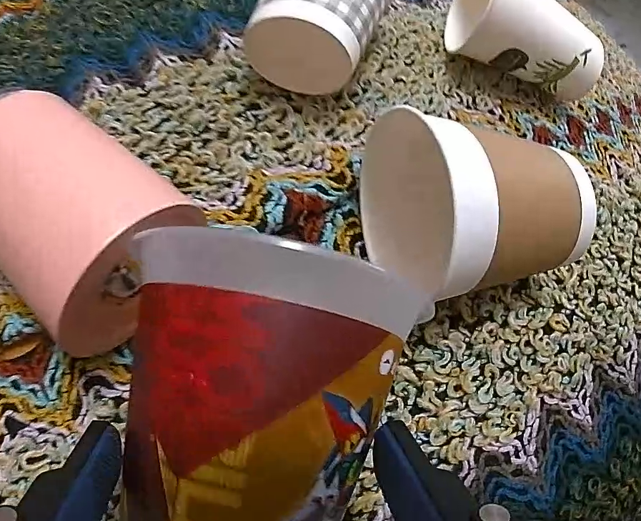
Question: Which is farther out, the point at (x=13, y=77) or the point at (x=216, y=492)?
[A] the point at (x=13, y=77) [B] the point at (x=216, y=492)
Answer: A

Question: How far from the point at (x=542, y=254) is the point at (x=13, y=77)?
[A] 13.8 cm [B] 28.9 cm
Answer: B

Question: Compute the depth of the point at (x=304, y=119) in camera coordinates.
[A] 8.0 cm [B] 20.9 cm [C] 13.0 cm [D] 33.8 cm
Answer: B

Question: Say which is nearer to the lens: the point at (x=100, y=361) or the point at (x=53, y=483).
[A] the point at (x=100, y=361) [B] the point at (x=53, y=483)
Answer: B

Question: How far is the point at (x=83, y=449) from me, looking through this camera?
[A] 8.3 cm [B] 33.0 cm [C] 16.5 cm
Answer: A

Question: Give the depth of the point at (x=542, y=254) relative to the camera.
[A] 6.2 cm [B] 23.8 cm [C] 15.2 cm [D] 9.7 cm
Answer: C

